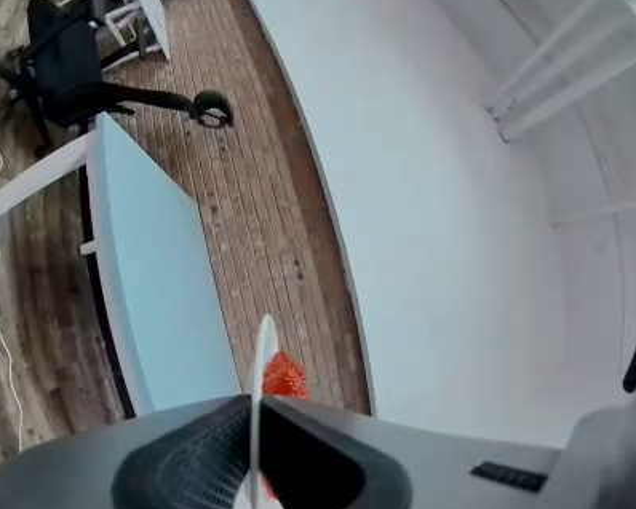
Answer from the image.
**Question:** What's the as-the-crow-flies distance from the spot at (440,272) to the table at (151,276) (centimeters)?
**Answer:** 128.5

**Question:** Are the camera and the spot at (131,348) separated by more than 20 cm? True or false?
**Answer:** True.

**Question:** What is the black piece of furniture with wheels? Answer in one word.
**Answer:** Chair

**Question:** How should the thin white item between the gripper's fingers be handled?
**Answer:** Hold it steady with a gentle grip

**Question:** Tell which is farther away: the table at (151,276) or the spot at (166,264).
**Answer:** spot at (166,264)

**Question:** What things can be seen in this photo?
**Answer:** Chair, white surfaces, wood floor, red bumpy object, gripper

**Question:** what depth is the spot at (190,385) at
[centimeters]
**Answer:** 54.1

